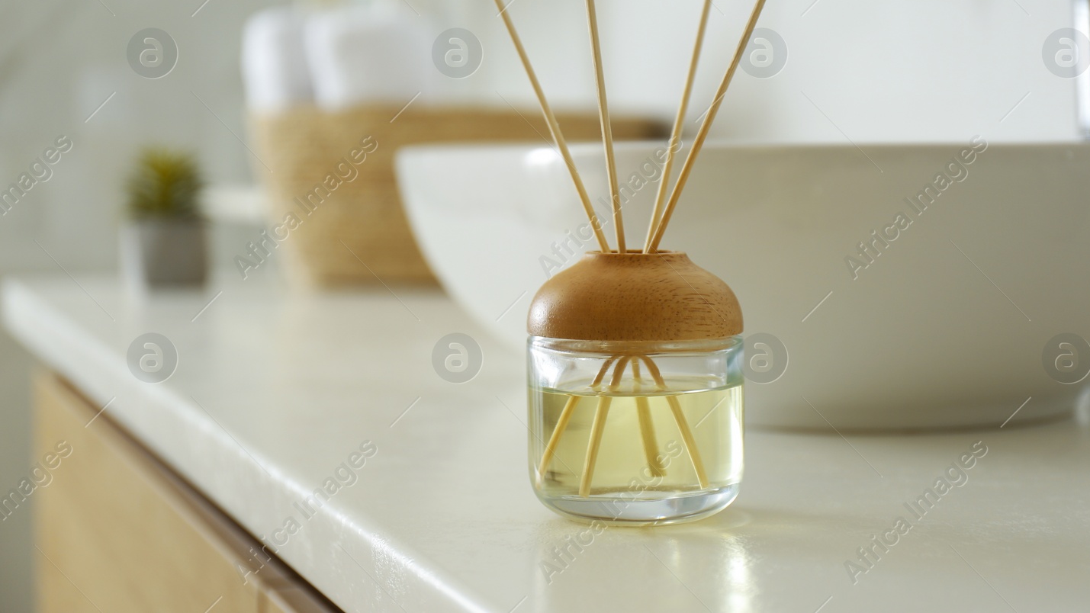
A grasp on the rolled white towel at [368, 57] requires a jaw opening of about 3.6 inches.
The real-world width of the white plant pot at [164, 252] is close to 2.5 inches.
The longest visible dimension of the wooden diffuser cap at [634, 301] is 2.8 inches.
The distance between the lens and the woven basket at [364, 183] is 50.4 inches.
